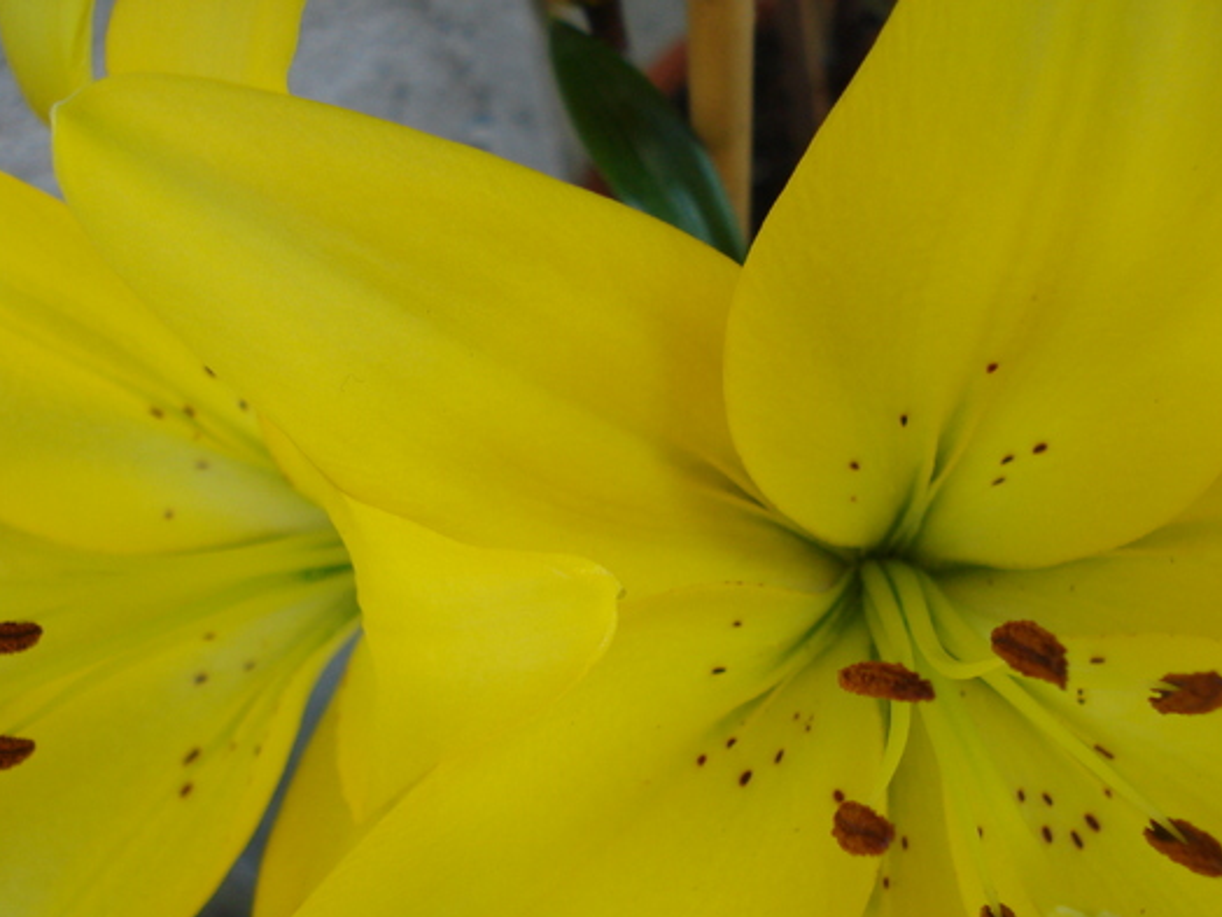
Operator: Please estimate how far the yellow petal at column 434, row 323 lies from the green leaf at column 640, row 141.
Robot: Somewhere around 8.0 centimeters.
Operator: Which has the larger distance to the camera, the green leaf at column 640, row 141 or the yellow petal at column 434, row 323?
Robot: The green leaf is more distant.
